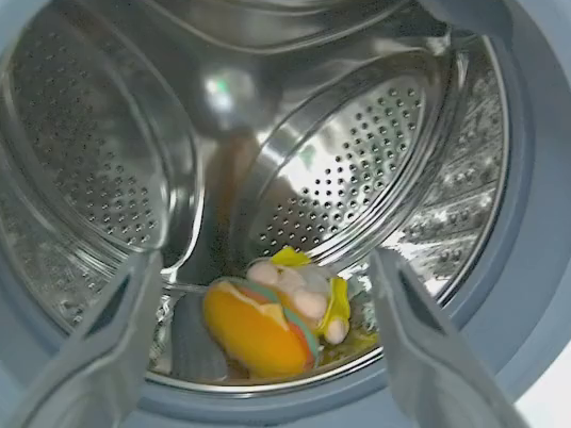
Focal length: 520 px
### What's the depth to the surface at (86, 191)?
roughly 58.3 centimeters

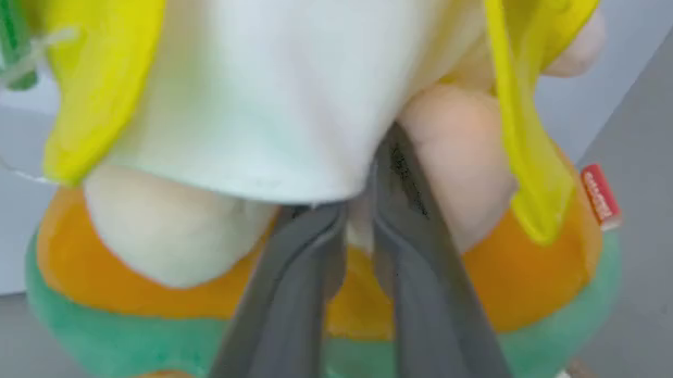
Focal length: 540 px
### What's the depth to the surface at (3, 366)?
roughly 48.1 centimeters

